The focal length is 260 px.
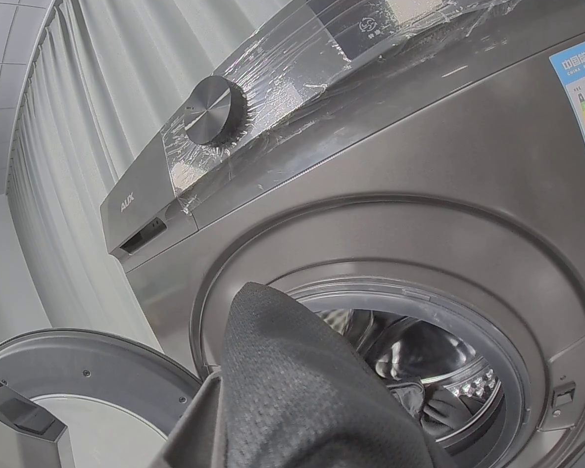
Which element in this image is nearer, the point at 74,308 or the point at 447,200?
the point at 447,200

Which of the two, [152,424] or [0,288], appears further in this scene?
[0,288]

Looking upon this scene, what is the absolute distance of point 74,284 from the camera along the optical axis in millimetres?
1612

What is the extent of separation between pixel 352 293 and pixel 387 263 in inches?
1.39

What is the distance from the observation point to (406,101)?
14.6 cm

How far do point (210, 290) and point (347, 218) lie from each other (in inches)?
6.91

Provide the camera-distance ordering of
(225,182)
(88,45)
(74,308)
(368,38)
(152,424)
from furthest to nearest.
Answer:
(74,308)
(88,45)
(152,424)
(225,182)
(368,38)

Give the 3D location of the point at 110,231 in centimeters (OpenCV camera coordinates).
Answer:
(-27.0, -0.4, 32.2)

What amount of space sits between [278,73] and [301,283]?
170mm

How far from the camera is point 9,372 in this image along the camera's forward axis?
0.17 m

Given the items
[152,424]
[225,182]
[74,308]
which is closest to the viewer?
[225,182]

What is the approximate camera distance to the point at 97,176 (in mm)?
1130

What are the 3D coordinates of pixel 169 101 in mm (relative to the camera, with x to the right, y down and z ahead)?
(-448, -515, 839)

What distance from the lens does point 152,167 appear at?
0.25 metres

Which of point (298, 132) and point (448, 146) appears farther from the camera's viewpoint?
point (298, 132)

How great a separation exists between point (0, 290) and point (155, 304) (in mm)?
3970

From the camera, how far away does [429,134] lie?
0.15 metres

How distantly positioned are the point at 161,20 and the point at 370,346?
1322 mm

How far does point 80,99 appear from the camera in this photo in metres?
1.07

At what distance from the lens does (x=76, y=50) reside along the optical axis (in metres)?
1.01

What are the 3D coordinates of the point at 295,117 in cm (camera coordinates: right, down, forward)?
(0.4, -8.0, 17.1)

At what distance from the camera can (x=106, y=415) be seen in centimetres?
22.6

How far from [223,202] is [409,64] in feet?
0.58
